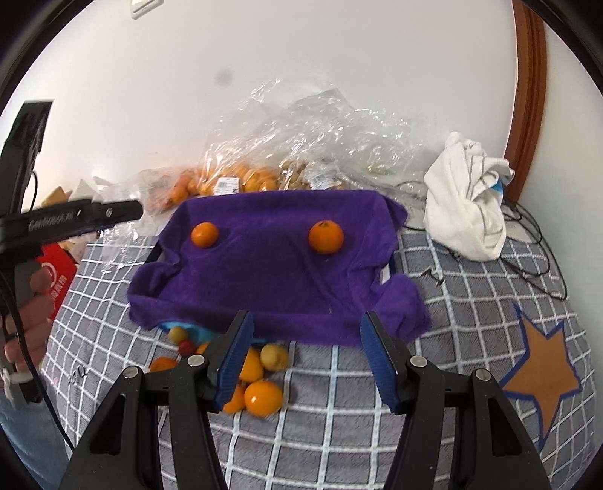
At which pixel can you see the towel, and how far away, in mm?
[271,279], 275 mm

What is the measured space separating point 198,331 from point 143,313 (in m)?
0.081

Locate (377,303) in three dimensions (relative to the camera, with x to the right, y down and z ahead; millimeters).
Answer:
(72, 47, 222)

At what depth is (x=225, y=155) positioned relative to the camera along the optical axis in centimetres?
40.9

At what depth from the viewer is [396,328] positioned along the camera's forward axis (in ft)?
0.635

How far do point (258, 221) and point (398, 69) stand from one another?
38.9 cm

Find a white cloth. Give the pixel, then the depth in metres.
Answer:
(467, 204), 0.236 metres

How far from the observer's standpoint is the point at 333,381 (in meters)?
0.193

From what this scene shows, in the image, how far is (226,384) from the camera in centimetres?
6.9

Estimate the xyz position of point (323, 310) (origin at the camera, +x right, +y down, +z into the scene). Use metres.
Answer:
(0.018, 0.056, 0.240)

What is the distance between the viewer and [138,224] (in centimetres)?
35.8

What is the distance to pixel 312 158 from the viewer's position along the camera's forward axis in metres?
0.382

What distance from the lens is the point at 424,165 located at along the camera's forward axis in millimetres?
364

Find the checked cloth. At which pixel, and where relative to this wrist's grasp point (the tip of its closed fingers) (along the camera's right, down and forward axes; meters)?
[471, 339], offset (0.176, 0.053, 0.061)

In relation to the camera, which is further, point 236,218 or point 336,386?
point 236,218

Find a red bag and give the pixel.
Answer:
(57,279)

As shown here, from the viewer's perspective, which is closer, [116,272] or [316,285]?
[316,285]

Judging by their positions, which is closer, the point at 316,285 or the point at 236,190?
the point at 316,285

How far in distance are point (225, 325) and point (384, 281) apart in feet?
0.580

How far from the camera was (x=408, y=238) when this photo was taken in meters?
0.298

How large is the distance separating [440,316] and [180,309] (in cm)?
28.1
